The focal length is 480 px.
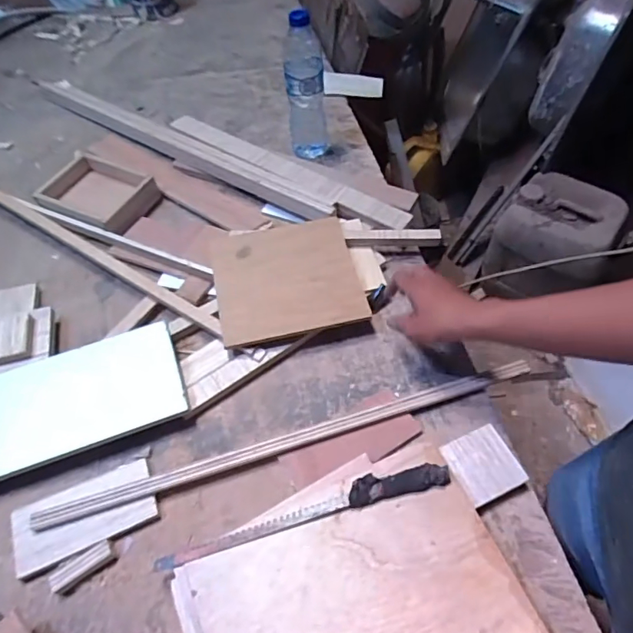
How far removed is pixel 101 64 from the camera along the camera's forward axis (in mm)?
1212

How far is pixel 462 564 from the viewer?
0.491 metres

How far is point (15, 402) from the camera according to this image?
64.3 cm

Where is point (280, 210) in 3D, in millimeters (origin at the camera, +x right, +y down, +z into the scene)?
(-62, -182, 833)

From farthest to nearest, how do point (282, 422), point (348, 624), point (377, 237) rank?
1. point (377, 237)
2. point (282, 422)
3. point (348, 624)

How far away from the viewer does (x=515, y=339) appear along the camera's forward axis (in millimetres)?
498

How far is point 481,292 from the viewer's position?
163.7 cm

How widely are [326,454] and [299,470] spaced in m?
0.038

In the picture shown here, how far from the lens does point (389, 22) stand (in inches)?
55.53

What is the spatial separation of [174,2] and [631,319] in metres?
1.458

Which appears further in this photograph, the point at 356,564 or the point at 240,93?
the point at 240,93

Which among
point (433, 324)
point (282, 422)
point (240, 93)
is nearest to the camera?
point (433, 324)

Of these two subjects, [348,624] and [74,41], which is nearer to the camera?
[348,624]

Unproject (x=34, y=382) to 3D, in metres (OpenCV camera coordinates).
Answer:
(-0.376, 0.089, 0.646)

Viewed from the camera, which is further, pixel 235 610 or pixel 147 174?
pixel 147 174

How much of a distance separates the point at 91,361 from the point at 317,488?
0.343m

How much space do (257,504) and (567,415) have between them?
116.1cm

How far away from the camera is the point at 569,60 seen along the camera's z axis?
125.1 centimetres

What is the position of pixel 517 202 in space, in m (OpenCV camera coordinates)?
(0.573, -0.325, 1.380)

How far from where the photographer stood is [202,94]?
1113 millimetres

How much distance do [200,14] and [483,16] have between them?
0.887 metres

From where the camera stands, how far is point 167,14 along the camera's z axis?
135.3 centimetres

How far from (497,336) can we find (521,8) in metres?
1.317
